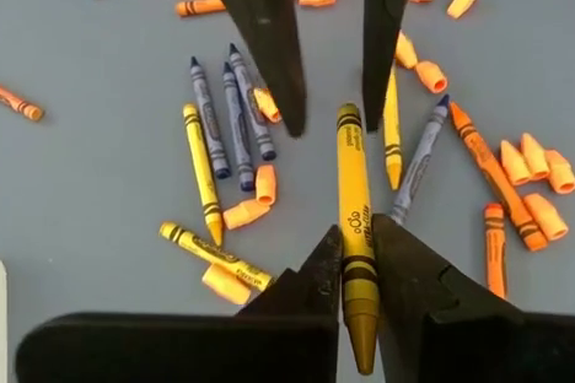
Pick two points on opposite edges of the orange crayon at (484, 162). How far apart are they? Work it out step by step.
Physical size ≈ 8.9 cm
Edge pixels: (449, 106), (540, 248)
Size in pixels = √((540 - 449)² + (248 - 106)²) = 169 px
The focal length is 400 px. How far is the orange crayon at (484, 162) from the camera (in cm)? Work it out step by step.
Depth = focal length × physical size / size in pixels = 400 × 8.9 / 169 = 21.1 cm
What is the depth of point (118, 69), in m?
0.276
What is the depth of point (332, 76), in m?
0.254
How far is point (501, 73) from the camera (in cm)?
24.2
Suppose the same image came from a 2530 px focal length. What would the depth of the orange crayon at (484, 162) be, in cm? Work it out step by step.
Depth = focal length × physical size / size in pixels = 2530 × 8.9 / 169 = 133.2 cm
